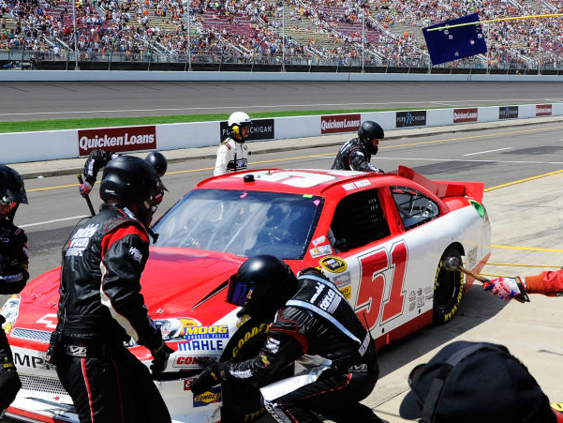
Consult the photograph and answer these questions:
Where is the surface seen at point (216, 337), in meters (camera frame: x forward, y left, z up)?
(4.91, 0.40, -0.78)

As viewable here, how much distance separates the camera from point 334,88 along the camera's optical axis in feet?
171

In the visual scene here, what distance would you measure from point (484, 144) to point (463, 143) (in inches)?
29.8

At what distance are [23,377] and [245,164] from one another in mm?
5807

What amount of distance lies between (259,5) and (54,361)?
58.7 meters

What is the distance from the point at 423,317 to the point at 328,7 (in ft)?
202

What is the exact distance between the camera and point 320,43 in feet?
200

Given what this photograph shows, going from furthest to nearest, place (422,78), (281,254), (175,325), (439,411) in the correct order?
(422,78) > (281,254) > (175,325) > (439,411)

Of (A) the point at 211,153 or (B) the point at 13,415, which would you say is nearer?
(B) the point at 13,415

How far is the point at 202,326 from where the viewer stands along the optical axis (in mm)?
4918

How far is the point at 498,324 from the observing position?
7.73m

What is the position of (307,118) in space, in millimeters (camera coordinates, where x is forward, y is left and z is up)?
(29430, -956, 3403)

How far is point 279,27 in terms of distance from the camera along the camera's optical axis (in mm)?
59795

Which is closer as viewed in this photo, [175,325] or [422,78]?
[175,325]

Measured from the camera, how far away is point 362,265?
616cm

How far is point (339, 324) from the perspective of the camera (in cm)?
485

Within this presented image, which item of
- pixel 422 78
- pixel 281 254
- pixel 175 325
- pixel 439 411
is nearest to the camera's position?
pixel 439 411

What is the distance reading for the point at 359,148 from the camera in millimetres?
9752

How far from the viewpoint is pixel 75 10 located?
151 ft

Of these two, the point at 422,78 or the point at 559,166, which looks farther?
the point at 422,78

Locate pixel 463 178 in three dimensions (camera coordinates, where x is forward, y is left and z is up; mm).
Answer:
(18988, -4286, 767)

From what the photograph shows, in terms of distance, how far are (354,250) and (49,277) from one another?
2.35 metres

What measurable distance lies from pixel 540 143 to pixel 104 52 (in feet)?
89.1
